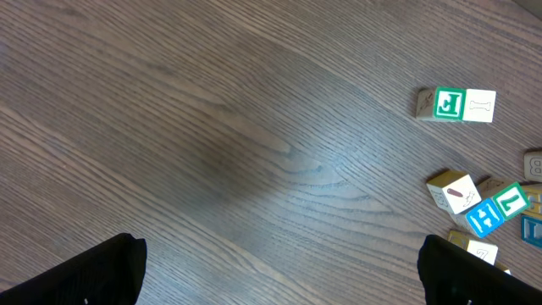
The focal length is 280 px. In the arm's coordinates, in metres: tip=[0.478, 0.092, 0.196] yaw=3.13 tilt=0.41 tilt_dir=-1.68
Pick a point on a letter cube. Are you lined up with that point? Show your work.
Letter cube: pixel (452, 187)
Going straight down, the gripper lands at: (263, 176)
Error right in the picture ≈ 0.187 m
Error up in the picture ≈ -0.006 m
Picture right, in the arm's axes = (cos(yaw), sin(yaw)) = (cos(3.13), sin(3.13)) = (-1.000, 0.012)
Picture up, in the arm's axes = (-sin(yaw), cos(yaw)) = (-0.012, -1.000)
Move = error right × picture right + error up × picture up = 0.187 × (-1.000, 0.012) + (-0.006) × (-0.012, -1.000) = (-0.187, 0.008) m
Target = tip + move = (0.478, 0.092) + (-0.187, 0.008) = (0.291, 0.100) m
Length of the move = √((-0.187)² + 0.008²) = 0.187 m
Lined up (within 0.02 m)? 0.187 ≥ 0.02, so no
